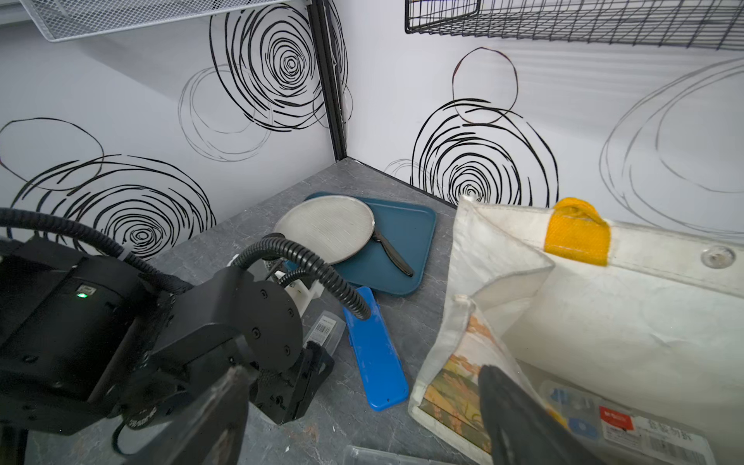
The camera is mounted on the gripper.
Projected onto the approach axis, the distance from the fingertips to the yellow handle comes to 115 millimetres.
Projected onto the approach axis, the distance from the fingertips to the canvas bag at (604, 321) comes to 92 millimetres.
Projected onto the approach axis, the distance from the fingertips to the blue case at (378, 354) comes to 171 millimetres.
Lining my fingers up with the blue case takes a sideways move of 16 millimetres right.
The canvas bag is positioned to the gripper's right.
